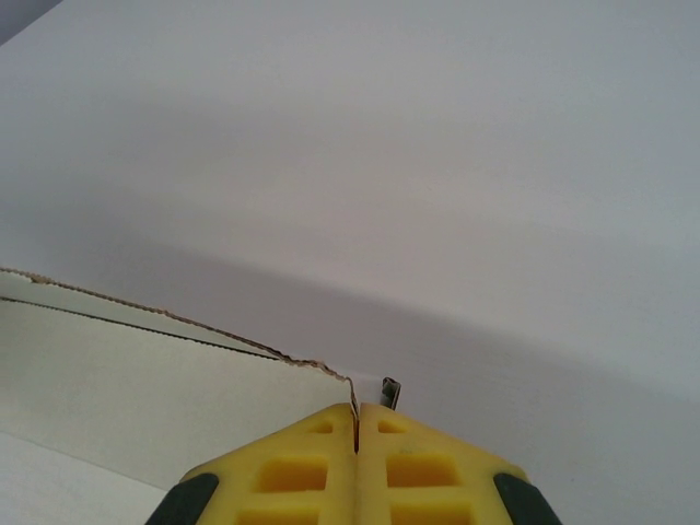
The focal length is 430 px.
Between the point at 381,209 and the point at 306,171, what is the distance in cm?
7.0

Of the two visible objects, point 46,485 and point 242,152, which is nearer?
point 46,485

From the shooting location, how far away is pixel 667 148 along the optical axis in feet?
0.891

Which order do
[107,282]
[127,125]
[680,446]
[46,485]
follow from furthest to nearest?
[127,125] → [107,282] → [46,485] → [680,446]

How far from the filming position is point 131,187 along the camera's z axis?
1.116ft

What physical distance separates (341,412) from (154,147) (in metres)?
0.351

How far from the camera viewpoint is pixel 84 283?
0.289 metres

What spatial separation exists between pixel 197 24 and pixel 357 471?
54.5 centimetres

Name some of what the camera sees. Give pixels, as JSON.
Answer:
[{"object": "card panel", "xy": [141, 383]}]

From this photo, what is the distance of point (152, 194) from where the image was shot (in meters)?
0.331

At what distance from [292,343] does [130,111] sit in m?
0.308

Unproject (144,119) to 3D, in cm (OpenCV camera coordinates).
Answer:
(-19.1, -13.1, 39.1)

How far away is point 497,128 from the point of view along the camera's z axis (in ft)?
1.010

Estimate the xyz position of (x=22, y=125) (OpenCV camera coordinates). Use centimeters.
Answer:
(-33.0, -13.7, 42.3)

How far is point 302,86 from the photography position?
0.378m

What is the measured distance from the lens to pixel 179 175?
0.338 meters

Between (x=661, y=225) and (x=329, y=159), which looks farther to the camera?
(x=329, y=159)

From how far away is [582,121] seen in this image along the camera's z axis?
0.976ft
